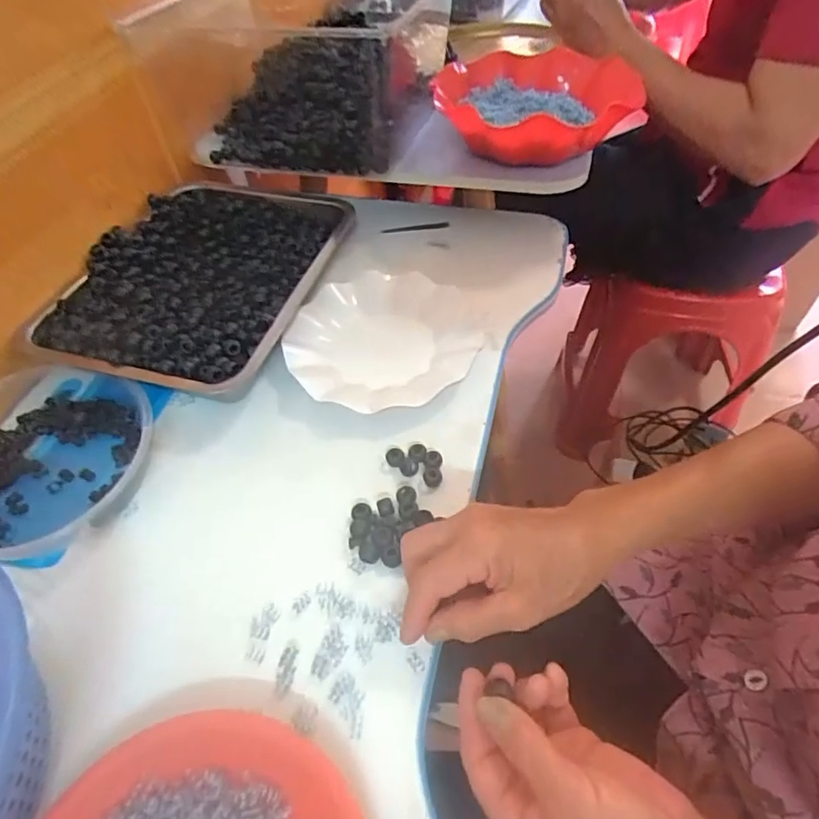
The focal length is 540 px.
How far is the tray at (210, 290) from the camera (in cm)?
58.1
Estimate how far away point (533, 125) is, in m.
0.590
